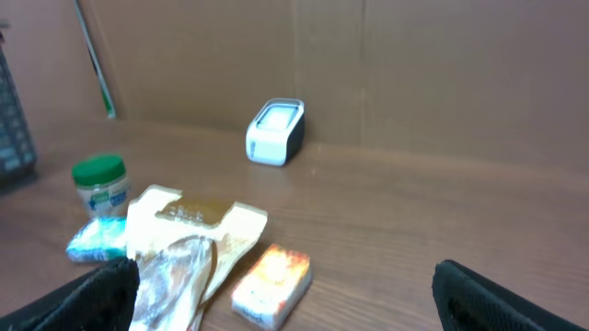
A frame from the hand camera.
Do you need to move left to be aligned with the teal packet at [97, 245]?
Yes.
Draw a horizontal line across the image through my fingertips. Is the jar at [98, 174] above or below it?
Above.
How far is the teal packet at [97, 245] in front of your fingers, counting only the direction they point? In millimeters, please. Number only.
209
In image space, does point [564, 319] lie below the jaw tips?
Yes.
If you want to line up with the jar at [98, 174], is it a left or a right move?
left
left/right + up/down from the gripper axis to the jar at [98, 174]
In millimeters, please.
264 left, then 108 down
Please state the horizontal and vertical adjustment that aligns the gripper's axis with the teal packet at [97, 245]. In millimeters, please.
235 left, then 165 down
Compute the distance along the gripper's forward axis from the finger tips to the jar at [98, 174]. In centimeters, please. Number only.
28.7
